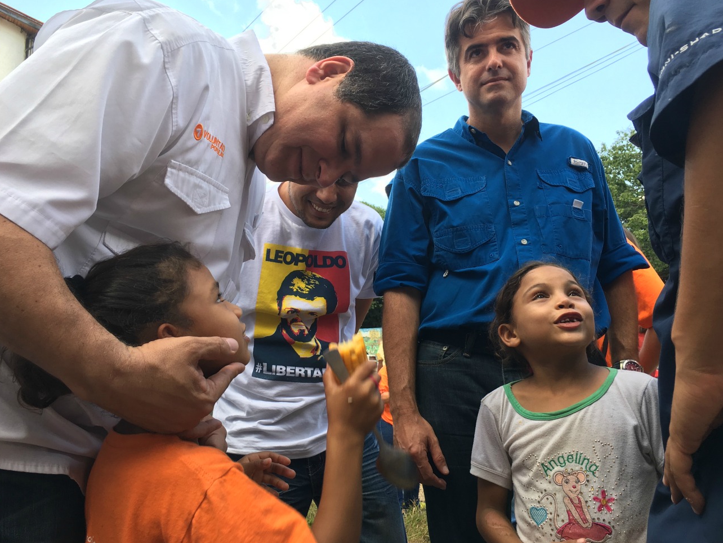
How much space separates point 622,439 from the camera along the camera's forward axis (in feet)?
6.04

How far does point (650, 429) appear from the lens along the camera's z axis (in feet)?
6.11

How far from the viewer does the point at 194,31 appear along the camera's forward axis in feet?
4.87

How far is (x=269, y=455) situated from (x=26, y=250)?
113 centimetres

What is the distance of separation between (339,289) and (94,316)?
1.56 metres

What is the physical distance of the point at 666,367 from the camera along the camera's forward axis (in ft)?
4.15

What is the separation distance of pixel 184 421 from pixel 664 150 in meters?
1.11

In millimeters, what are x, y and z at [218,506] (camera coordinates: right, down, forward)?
(-299, 489, 1158)

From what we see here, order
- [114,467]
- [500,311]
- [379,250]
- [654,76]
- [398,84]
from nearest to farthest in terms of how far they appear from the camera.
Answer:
1. [654,76]
2. [114,467]
3. [398,84]
4. [500,311]
5. [379,250]

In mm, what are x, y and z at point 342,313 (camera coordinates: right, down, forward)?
(-97, 214, 2839)

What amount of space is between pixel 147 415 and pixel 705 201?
1.12 meters

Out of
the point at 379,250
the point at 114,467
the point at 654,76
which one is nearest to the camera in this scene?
the point at 654,76

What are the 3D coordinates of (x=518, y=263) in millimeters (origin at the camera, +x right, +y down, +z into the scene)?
(679, -37, 2359)

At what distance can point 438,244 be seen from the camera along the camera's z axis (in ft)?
8.23

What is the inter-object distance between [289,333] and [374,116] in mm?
1259

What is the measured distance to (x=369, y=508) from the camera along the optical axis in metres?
2.53

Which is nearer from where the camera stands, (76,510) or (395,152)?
(76,510)

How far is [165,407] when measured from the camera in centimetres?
114

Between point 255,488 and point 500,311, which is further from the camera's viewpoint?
point 500,311

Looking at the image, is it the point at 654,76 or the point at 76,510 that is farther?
the point at 76,510

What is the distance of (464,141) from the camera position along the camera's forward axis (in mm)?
2728

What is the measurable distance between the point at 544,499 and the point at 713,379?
1.07 meters

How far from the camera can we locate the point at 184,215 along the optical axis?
4.99ft
